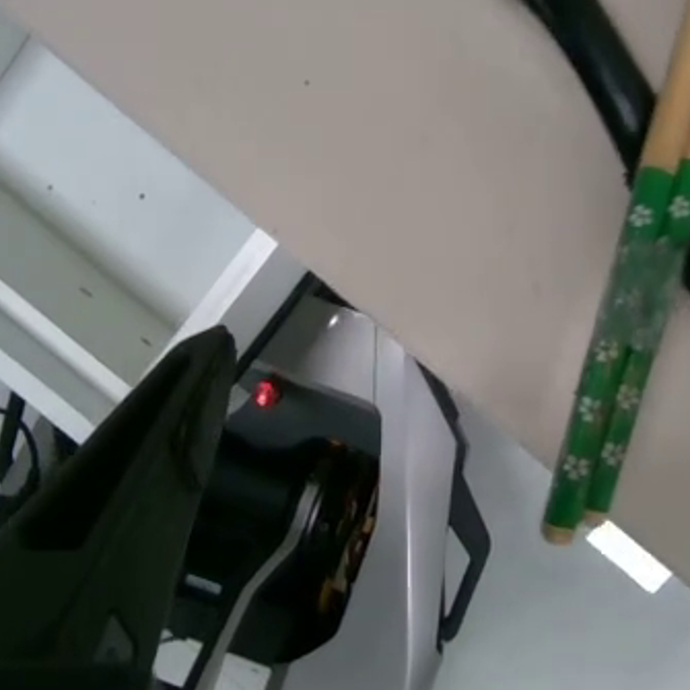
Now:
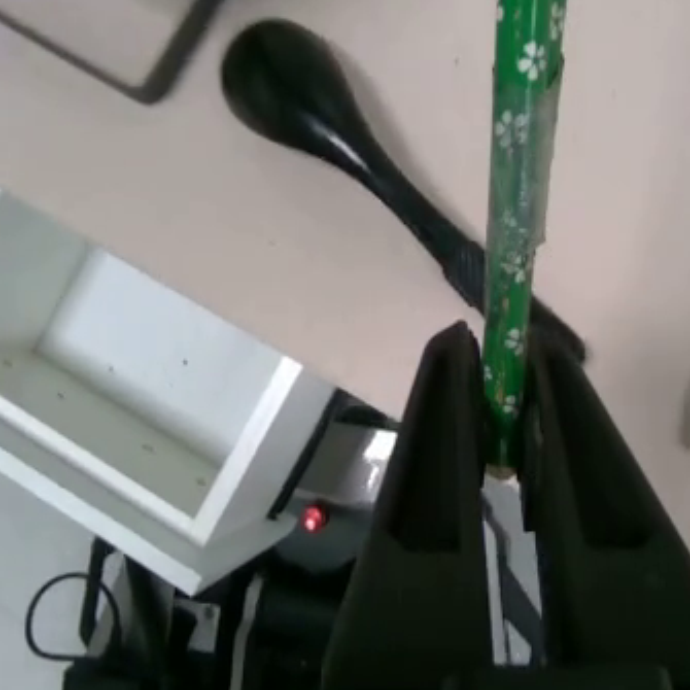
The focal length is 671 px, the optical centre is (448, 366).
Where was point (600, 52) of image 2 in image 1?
out of view
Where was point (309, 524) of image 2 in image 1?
[261, 399]
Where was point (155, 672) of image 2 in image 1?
hidden
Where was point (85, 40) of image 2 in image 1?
out of view
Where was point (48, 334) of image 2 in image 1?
out of view
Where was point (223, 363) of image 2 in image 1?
[186, 207]
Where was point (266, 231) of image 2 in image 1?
[308, 59]
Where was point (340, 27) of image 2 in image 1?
out of view
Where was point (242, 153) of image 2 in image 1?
out of view
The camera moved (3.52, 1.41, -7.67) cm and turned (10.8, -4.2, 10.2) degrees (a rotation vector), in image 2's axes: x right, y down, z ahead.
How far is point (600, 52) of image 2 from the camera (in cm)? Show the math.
In image 1: out of view, so can't triangulate
Estimated depth: about 22.5 cm
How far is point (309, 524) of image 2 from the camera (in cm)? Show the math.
In image 1: (261, 399)
Lens distortion: small
With the camera's turn undone = (261, 399) rotated by (-10.8, 4.2, -10.2) degrees = (328, 555)
Shift in y = 555 - 524 = 31 px
Pixels from centre = 555 - 366 = 189 px
Depth = (focal length * move down - pixels from centre * move ahead) / shift = (671 * 1.41 - 189 * (-7.67)) / 31 = (946.11 - (-1449.63)) / 31 = 2395.74 / 31 = 77.3 cm
